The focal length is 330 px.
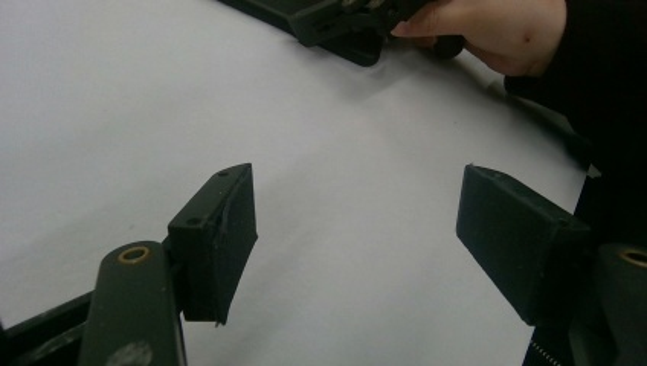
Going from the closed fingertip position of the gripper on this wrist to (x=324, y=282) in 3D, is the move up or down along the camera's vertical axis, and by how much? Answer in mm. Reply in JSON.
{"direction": "down", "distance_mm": 48}

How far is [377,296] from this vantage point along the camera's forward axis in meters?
0.171

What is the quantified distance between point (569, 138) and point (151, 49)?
1.166ft

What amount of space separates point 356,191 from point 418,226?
4.4 cm

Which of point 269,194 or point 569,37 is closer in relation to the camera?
point 269,194

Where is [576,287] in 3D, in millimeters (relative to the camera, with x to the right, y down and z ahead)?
(55, 23, 71)

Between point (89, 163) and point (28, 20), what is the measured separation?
0.098 metres

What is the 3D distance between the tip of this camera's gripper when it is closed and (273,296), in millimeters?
74

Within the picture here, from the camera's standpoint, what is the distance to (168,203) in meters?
0.158

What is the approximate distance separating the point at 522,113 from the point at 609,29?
0.087 metres

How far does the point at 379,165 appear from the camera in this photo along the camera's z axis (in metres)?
0.213

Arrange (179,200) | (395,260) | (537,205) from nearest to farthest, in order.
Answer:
(537,205), (179,200), (395,260)

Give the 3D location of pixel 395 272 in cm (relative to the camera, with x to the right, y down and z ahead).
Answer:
(3.9, 4.9, 18.1)

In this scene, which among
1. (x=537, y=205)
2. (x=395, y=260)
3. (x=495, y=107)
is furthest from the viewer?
(x=495, y=107)

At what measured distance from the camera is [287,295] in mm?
156

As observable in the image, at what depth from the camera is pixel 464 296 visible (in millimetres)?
188

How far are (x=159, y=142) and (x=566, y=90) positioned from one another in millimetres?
292

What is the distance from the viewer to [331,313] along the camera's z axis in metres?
0.159

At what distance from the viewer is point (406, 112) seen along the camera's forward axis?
0.248 metres

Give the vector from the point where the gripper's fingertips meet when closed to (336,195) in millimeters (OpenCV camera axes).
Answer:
(-3, 5, 80)

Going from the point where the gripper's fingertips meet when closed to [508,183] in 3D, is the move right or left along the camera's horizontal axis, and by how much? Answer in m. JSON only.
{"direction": "right", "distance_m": 0.040}

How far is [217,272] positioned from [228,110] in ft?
0.462

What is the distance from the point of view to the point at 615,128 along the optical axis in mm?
259

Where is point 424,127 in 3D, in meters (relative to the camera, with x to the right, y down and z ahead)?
(0.075, -0.042, 0.247)

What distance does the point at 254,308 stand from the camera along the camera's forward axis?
0.148 metres

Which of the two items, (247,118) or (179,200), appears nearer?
(179,200)

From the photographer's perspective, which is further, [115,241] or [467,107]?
[467,107]
